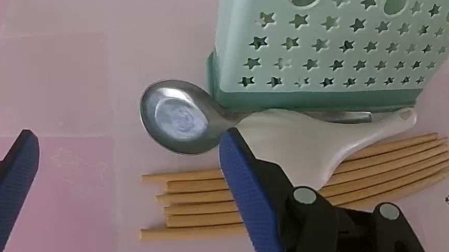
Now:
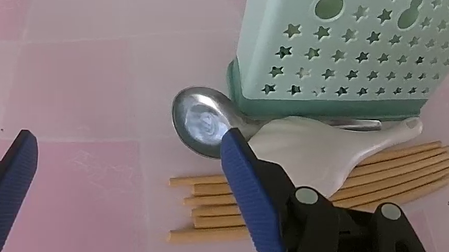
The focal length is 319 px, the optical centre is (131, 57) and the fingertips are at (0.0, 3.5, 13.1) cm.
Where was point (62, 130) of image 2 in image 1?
[41, 127]
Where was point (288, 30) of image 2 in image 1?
[261, 19]
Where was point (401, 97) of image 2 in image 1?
[394, 88]
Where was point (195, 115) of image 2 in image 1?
[166, 109]
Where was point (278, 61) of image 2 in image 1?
[253, 52]
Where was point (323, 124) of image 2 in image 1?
[307, 117]
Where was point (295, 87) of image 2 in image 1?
[275, 78]
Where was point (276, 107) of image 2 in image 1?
[256, 100]
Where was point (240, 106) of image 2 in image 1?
[218, 99]
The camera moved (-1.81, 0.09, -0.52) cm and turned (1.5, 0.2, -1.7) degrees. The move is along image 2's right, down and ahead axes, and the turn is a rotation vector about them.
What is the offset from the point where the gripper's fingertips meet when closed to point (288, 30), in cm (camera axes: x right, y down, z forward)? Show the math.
Match in image 1: (261, 19)
Lens distortion: too large to triangulate
Estimated depth ≈ 14.4 cm
Right of the camera ≈ 7.8 cm
Down from the camera ≈ -1.3 cm
From the fingertips = (right, down, depth) - fingertips = (7.8, -1.3, 14.4) - (0.0, 3.5, 13.1) = (7.8, -4.8, 1.3) cm
Would closing now pinch that exact spot? no
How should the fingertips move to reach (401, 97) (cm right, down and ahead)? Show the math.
Match in image 1: (394, 88)
Lens distortion: too large to triangulate
Estimated depth ≈ 16.7 cm
Right of the camera ≈ 19.7 cm
Down from the camera ≈ 3.0 cm
From the fingertips = (right, down, depth) - fingertips = (19.7, 3.0, 16.7) - (0.0, 3.5, 13.1) = (19.7, -0.5, 3.6) cm
Would closing now pinch that exact spot? no
